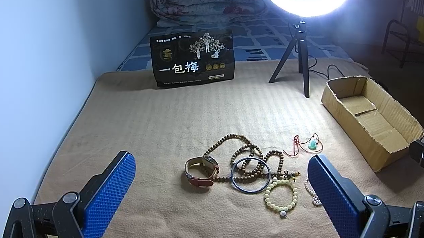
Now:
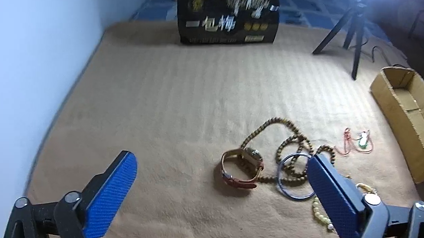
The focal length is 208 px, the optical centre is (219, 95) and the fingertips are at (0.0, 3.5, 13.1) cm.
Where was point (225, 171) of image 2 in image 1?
[188, 173]
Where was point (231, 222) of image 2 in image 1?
[195, 212]
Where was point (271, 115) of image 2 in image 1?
[227, 133]
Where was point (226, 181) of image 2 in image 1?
[190, 181]
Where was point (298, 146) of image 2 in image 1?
[249, 153]
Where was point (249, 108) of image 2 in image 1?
[210, 130]
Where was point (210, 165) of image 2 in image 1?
[178, 172]
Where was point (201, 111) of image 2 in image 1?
[172, 135]
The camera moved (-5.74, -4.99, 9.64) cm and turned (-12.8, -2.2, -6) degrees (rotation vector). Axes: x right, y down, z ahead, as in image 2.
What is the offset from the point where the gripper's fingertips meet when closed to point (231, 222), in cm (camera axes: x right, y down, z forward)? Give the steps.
In image 1: (195, 212)
Lens distortion: significant, but it mostly cancels in the depth
Corrected for the turn = (195, 212) rotated by (12.8, 2.2, 6) degrees = (196, 154)
Disparity in y = 154 - 222 = -68 px
Pixels from centre = 154 - 95 = 59 px
Depth = (focal length * move down - pixels from centre * move ahead) / disparity = (208 * (-4.99) - 59 * 9.64) / (-68) = (-1037.92 - 568.76) / (-68) = -1606.68 / (-68) = 23.6 cm
Right of the camera ~ 1.6 cm
Down from the camera ~ 16.7 cm
From the fingertips = (right, down, depth) - fingertips = (1.6, 16.7, 23.6) - (0.0, 3.5, 13.1) = (1.6, 13.2, 10.5) cm
If I closed now, would that point be between the fingertips? no
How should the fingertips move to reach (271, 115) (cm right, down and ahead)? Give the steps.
In image 1: (227, 133)
Lens distortion: small
Corrected for the turn = (227, 133) rotated by (12.8, 2.2, 6) degrees = (233, 87)
Disparity in x = 233 - 271 = -38 px
Pixels from centre = 233 - 219 = 14 px
Depth = (focal length * move right - pixels from centre * move ahead) / disparity = (208 * (-5.74) - 14 * 9.64) / (-38) = (-1193.92 - 134.96) / (-38) = -1328.88 / (-38) = 35.0 cm
Right of the camera ~ 8.9 cm
Down from the camera ~ 3.5 cm
From the fingertips = (right, down, depth) - fingertips = (8.9, 3.5, 35.0) - (0.0, 3.5, 13.1) = (8.9, 0.0, 21.9) cm
If I closed now, would that point be between the fingertips? no
